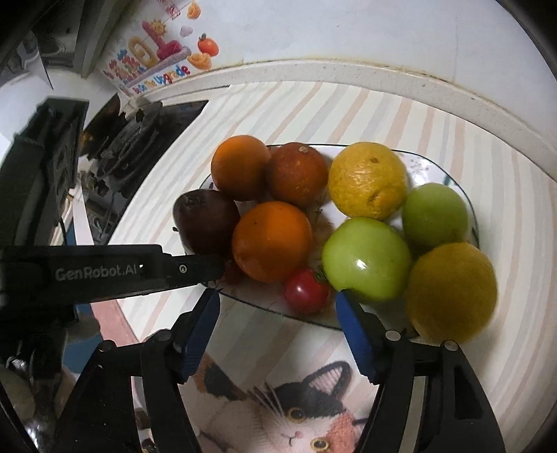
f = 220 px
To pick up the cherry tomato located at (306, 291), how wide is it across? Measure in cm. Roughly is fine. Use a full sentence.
From the image, the width of the cherry tomato located at (306, 291) is estimated at 3 cm.

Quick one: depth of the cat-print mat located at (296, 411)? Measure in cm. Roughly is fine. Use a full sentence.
The cat-print mat located at (296, 411) has a depth from the camera of 14 cm.

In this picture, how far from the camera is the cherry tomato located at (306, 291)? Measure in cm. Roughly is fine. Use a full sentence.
The depth of the cherry tomato located at (306, 291) is 14 cm.

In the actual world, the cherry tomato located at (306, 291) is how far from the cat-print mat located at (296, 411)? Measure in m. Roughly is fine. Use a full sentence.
A straight line from the cherry tomato located at (306, 291) to the cat-print mat located at (296, 411) would be 0.11 m long.

